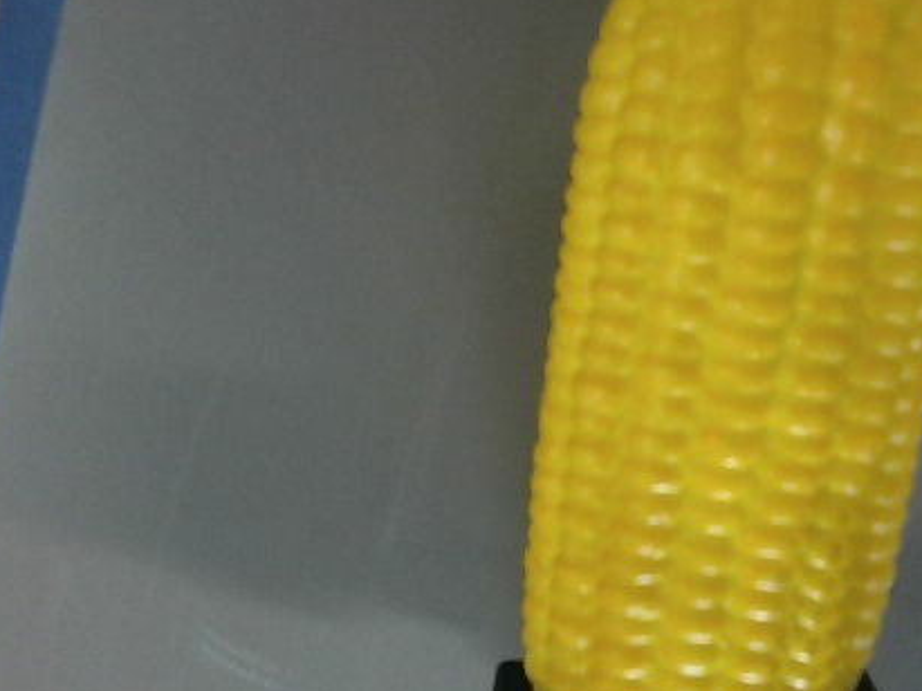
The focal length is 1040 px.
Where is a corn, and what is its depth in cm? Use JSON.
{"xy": [757, 371], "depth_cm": 11.7}
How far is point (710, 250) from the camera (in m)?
0.12
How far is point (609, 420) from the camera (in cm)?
12.2
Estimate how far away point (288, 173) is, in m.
0.16
